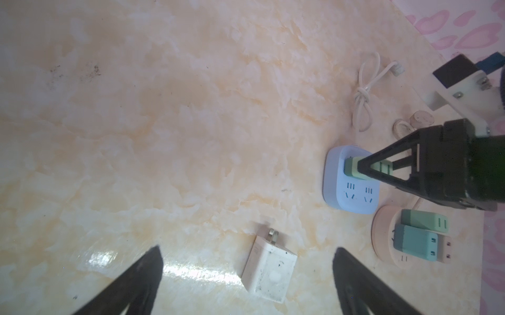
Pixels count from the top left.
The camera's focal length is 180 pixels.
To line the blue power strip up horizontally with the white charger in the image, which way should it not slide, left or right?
right
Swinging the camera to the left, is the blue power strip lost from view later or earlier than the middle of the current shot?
earlier
